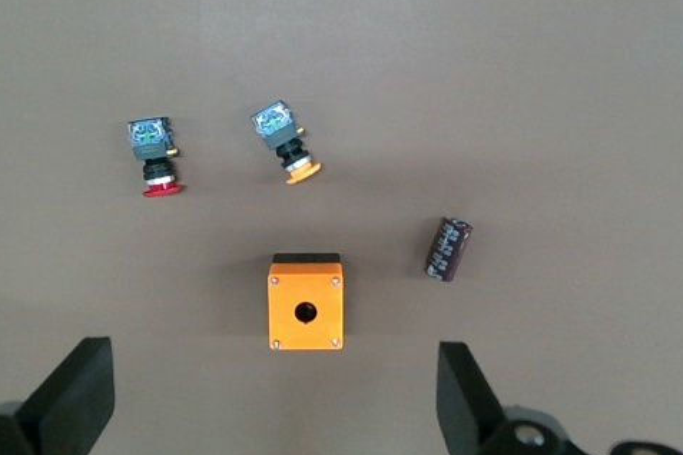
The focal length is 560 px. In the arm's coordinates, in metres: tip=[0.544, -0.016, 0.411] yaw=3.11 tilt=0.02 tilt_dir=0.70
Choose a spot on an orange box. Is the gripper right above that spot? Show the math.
Orange box: at (307, 306)
Where the gripper would land: (307, 164)
Gap right in the image ≈ -0.001 m
Gap up in the image ≈ -0.147 m
Image right, in the arm's axes = (cos(yaw), sin(yaw)) = (cos(3.11), sin(3.11)) = (-1.000, 0.032)
Image up, in the arm's axes = (-sin(yaw), cos(yaw)) = (-0.032, -1.000)
Move = gap right × image right + gap up × image up = -0.001 × (-1.000, 0.032) + (-0.147) × (-0.032, -1.000) = (0.006, 0.147) m
New position = tip + move = (0.544, -0.016) + (0.006, 0.147) = (0.550, 0.131) m
Distance to move = √(0.006² + 0.147²) = 0.147 m
Lined up (within 0.02 m)? 0.147 ≥ 0.02, so no
